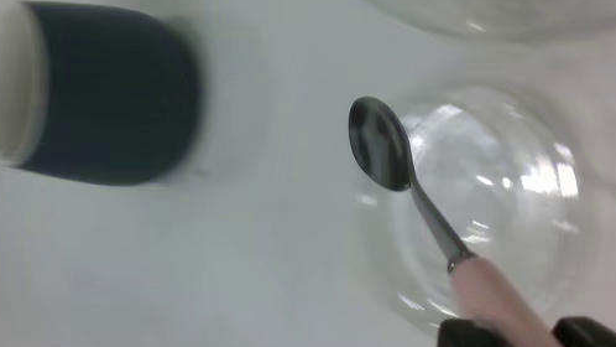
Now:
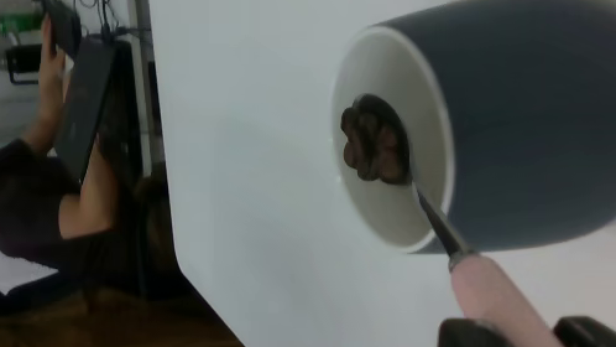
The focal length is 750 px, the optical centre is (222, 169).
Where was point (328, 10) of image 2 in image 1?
hidden
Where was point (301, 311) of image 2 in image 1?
out of view
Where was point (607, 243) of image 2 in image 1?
[170, 192]
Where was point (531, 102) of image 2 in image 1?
[104, 61]
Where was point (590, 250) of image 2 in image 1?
[161, 200]
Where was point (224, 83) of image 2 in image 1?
out of view
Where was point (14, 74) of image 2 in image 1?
out of view
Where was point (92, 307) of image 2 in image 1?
out of view
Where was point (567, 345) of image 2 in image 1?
on the gripper
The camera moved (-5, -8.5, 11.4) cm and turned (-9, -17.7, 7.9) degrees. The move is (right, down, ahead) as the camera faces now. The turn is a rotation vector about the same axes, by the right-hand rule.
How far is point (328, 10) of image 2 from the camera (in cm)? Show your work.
Match in image 1: hidden, so can't triangulate
Depth ≈ 46.7 cm
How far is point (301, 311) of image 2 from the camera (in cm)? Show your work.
Match in image 1: out of view, so can't triangulate
Depth ≈ 59.2 cm
